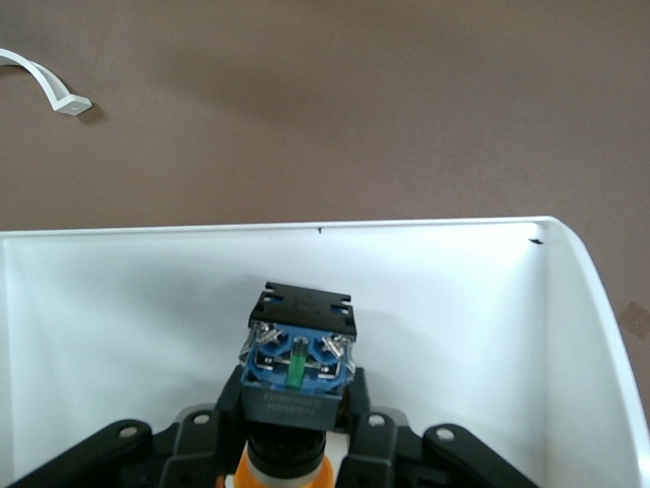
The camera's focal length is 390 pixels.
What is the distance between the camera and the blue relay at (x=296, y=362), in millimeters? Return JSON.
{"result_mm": 128}

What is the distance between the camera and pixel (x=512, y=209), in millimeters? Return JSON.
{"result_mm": 368}

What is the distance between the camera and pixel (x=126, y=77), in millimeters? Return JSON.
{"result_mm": 398}

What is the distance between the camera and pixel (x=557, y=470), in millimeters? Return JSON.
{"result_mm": 168}

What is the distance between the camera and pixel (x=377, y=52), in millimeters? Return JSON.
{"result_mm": 373}

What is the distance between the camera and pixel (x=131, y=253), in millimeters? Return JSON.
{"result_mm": 184}

